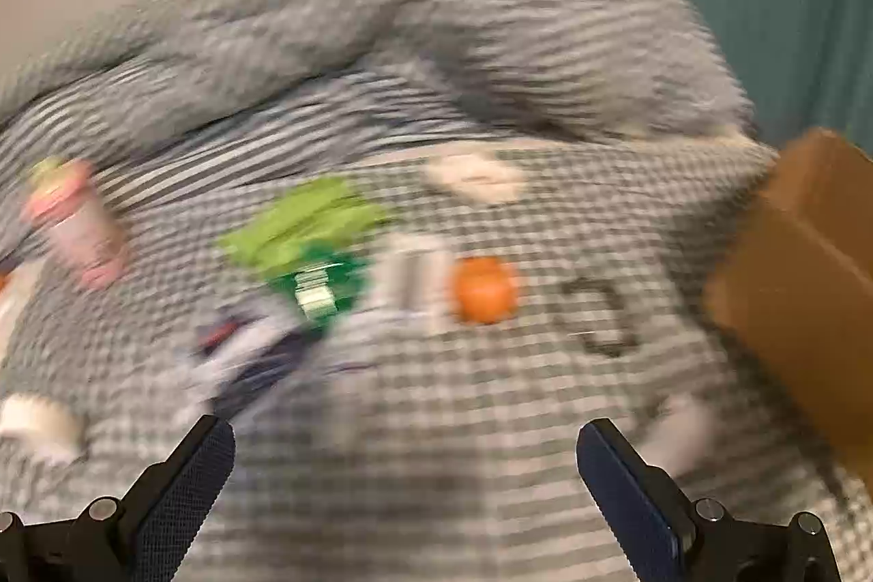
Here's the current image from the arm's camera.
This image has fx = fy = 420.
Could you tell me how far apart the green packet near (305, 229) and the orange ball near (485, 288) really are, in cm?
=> Approximately 17.1 cm.
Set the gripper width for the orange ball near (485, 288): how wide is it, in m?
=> Looks like 0.055 m.
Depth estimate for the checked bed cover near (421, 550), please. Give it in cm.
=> 22.0 cm.
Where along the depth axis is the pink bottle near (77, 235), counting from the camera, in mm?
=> About 343 mm.
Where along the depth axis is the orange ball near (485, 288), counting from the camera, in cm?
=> The camera is 31.0 cm from the orange ball near (485, 288).
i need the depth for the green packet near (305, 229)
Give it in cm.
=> That's 36.9 cm.
